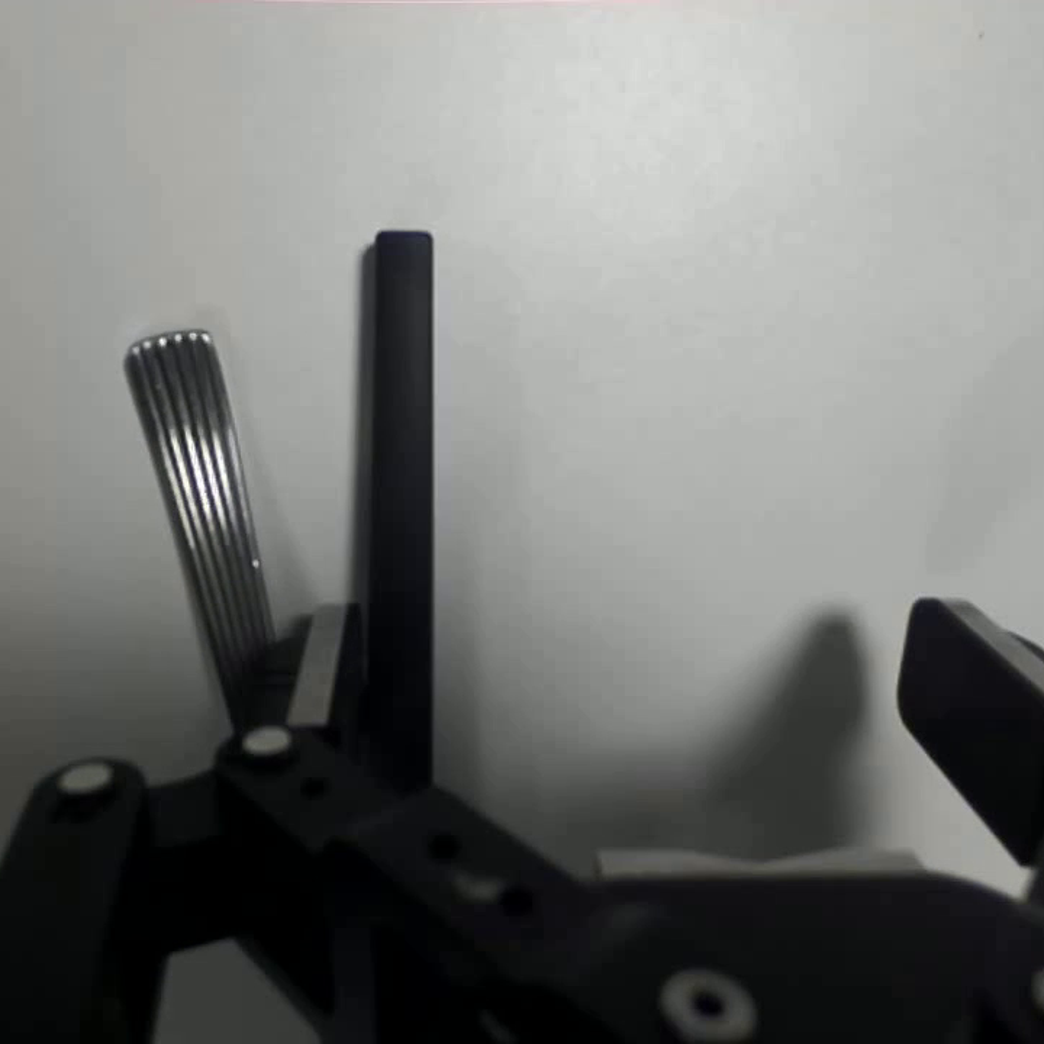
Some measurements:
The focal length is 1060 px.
- the black handle at (403, 479) camera distance: 16.6 centimeters.
- the ridged metal handle at (193, 450) estimated length: 5.5 centimeters.
- the ridged metal handle at (193, 450) depth from viewpoint: 16.8 centimeters.
- width of the ridged metal handle at (193, 450): 1.3 centimeters.
